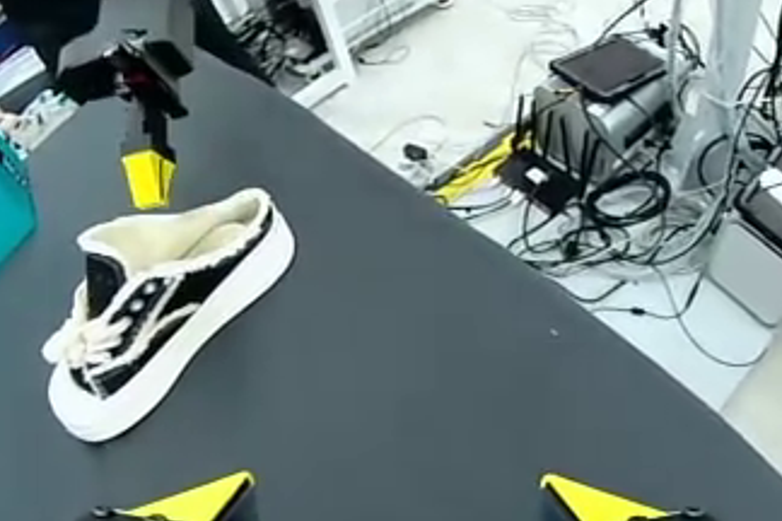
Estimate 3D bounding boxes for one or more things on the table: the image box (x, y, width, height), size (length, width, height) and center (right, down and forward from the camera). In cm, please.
- black and white sneaker: [43, 188, 251, 256]; [25.2, 7.5, 11.7]; [-18.6, 3.1, 36.2] cm

